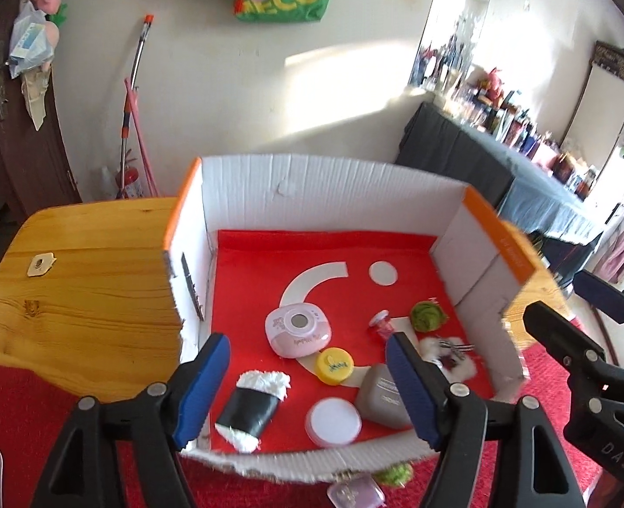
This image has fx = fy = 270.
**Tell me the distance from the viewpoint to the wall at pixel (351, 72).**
about 97.4 centimetres

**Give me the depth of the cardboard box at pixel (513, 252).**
about 20.3 centimetres

